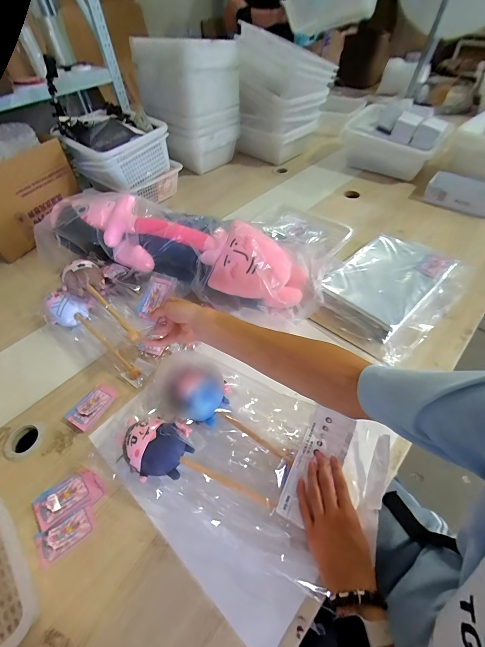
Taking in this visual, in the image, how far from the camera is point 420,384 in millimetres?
299

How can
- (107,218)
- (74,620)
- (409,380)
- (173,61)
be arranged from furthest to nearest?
(173,61)
(107,218)
(74,620)
(409,380)

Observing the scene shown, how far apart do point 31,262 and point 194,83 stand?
82.7 cm

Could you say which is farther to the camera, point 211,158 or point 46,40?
point 46,40

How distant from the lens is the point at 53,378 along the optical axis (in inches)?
25.96

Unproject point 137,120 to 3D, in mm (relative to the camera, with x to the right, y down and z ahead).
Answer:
(-378, -733, 1083)

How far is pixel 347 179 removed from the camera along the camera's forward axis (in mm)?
1317

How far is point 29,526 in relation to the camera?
476mm

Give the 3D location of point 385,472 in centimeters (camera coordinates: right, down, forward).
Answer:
(23.3, 24.3, 49.0)

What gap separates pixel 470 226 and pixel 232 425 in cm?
107.1

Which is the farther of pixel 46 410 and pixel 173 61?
pixel 173 61

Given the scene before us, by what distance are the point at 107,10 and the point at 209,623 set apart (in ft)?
9.811

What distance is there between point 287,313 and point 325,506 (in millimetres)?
365

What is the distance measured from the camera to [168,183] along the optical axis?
3.674ft

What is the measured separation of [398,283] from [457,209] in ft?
1.909

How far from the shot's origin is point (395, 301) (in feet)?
2.240

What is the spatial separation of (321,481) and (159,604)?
0.926 feet

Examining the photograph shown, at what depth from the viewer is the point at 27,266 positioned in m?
0.934

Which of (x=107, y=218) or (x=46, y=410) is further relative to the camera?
(x=107, y=218)

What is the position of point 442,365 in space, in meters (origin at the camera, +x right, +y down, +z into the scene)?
(0.435, 0.092, 0.654)

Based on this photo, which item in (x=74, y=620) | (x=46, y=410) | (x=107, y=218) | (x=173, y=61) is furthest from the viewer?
(x=173, y=61)

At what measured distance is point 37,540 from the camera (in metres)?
0.462

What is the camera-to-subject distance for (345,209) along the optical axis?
109.4 cm
